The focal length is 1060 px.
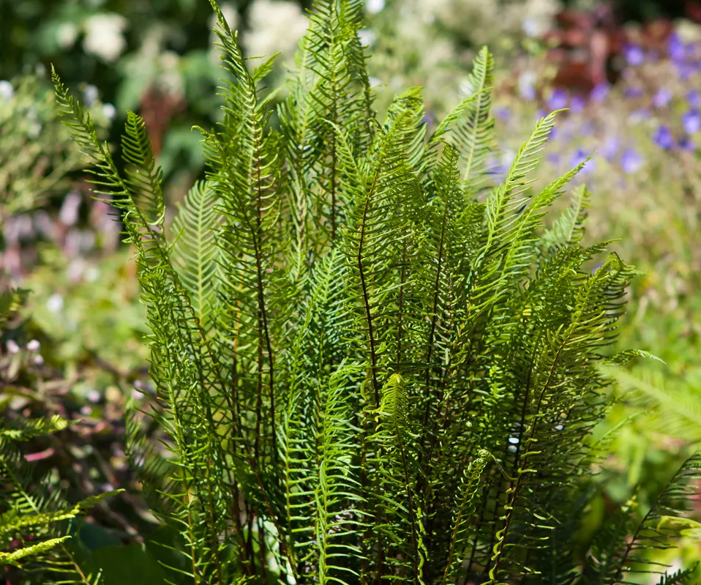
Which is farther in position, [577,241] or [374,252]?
[577,241]

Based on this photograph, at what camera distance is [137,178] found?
1.31 meters

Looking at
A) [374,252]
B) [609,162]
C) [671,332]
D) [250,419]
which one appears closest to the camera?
[374,252]

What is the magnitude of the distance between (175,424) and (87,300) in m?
3.21

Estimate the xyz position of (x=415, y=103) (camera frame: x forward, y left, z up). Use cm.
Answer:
(128, -8, 23)

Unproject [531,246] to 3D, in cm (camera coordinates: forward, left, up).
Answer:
(150, -26, 7)

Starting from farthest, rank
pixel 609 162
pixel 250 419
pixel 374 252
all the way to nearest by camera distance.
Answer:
pixel 609 162 > pixel 250 419 > pixel 374 252

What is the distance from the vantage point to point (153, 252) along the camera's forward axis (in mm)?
1309

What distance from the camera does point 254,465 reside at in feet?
4.53

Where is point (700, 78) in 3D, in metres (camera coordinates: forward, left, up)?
(5.03, -1.66, 1.01)

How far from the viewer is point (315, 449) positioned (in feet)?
4.16

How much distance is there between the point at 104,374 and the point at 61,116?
2110mm

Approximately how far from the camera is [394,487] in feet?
4.16

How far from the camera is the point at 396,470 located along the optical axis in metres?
1.23

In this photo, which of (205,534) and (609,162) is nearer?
(205,534)

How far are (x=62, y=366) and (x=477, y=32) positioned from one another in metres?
3.81

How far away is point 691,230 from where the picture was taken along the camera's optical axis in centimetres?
366

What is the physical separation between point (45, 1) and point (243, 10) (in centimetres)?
127

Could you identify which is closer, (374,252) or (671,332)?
(374,252)

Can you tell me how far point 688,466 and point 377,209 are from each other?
0.58 meters

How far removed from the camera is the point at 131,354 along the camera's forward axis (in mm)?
3697

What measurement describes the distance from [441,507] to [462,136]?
0.55 metres

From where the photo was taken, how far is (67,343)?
360cm
